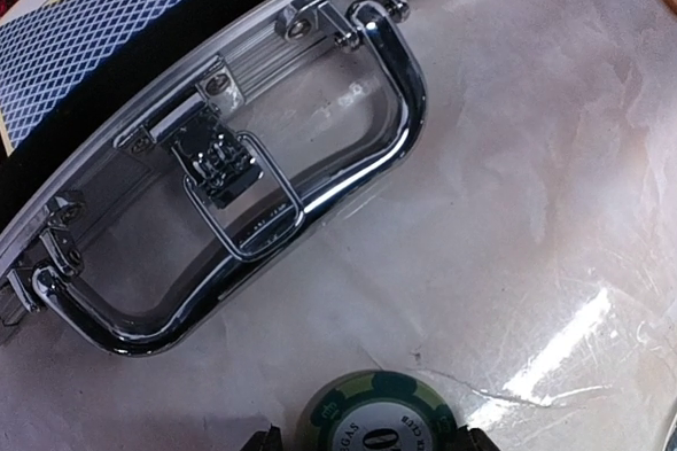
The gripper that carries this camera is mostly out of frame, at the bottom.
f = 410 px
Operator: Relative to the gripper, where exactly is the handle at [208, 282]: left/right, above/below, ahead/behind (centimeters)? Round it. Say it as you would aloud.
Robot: four centimetres left, four centimetres up, one centimetre forward
